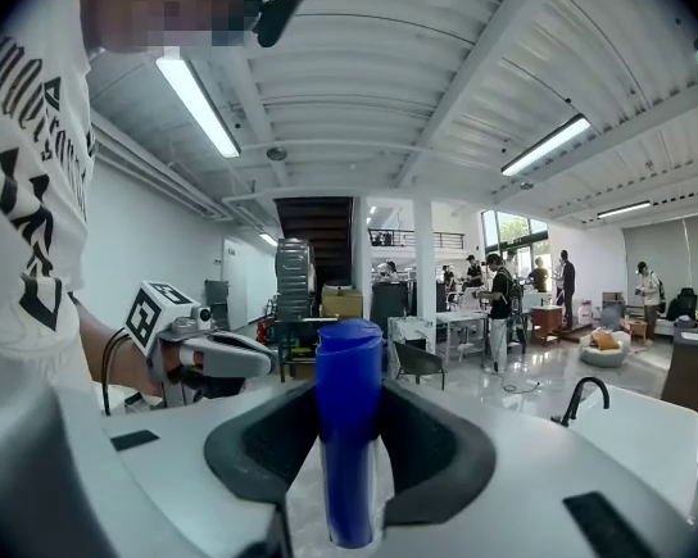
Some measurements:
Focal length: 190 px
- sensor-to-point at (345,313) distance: 2.6 metres
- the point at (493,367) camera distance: 2.4 metres
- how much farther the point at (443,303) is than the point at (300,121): 1.4 metres
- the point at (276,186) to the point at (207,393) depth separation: 2.6 metres
